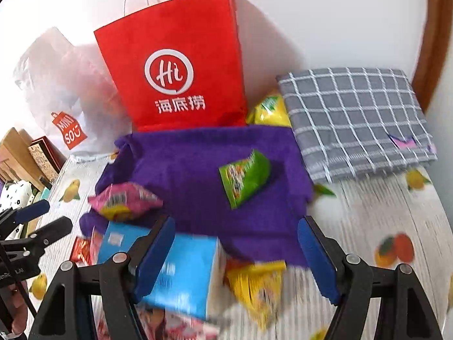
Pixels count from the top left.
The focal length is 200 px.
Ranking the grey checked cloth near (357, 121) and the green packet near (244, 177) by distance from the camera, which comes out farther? The grey checked cloth.
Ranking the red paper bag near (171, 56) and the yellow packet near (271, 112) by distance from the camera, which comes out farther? The yellow packet.
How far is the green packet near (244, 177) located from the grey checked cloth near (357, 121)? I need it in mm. Approx. 247 millimeters.
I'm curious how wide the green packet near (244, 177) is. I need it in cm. Approx. 5.2 centimeters.
